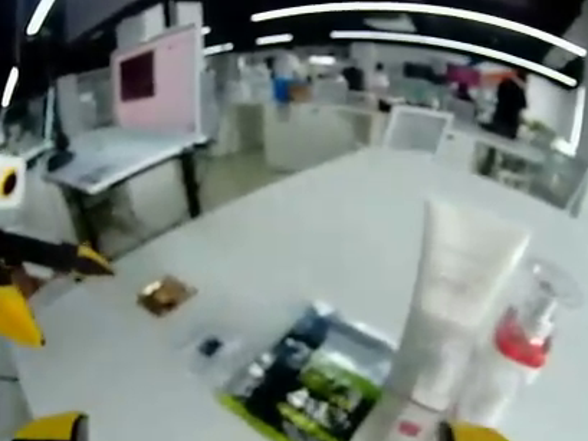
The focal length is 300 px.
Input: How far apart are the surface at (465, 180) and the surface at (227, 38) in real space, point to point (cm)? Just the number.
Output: 463.4
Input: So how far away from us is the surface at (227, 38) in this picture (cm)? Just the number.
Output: 418.6
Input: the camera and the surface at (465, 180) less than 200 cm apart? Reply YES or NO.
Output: YES.
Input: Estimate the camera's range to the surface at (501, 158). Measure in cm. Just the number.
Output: 247.5
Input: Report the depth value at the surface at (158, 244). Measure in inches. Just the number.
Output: 18.4
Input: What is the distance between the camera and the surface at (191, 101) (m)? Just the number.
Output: 0.533
